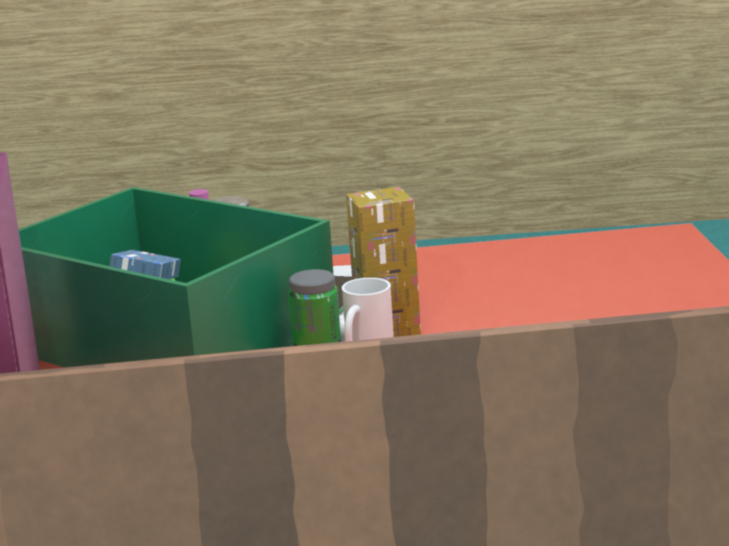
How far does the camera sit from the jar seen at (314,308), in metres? About 1.9 m
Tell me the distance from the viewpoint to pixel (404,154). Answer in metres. About 4.6 m
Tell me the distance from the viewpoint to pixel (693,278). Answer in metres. About 2.2 m
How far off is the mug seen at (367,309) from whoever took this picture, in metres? About 2.0 m
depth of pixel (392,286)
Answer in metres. About 2.0 m
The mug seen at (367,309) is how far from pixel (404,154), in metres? About 2.7 m
